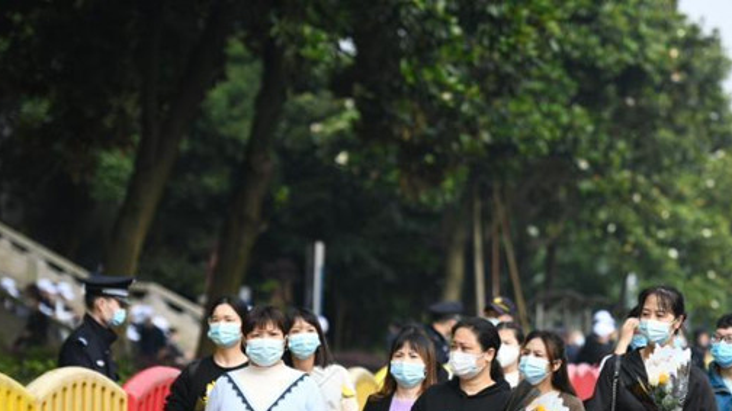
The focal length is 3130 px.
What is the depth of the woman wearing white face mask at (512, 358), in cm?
1790.1
